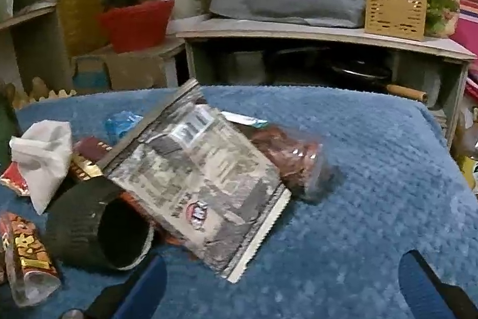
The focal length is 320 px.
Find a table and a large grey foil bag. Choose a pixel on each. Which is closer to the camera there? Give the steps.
Table: at (356, 186), depth: about 28.2 cm
Large grey foil bag: at (203, 182), depth: about 21.5 cm
Compare the depths: 21.5 < 28.2
Closer: large grey foil bag
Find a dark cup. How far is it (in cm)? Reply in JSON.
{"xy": [101, 232], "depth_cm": 18.0}
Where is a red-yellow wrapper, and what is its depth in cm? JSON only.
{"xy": [29, 258], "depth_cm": 17.6}
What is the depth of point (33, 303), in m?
0.165
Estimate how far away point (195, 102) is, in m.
0.221
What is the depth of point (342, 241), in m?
0.228
